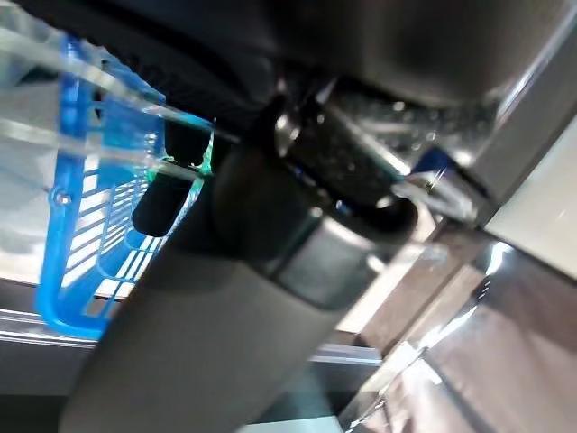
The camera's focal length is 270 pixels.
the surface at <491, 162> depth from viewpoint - 62.5 cm.
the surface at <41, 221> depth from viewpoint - 47.6 cm.
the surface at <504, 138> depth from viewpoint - 60.0 cm.
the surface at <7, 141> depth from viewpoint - 41.0 cm.
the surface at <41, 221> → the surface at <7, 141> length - 13.9 cm.
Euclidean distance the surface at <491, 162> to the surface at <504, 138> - 5.6 cm.
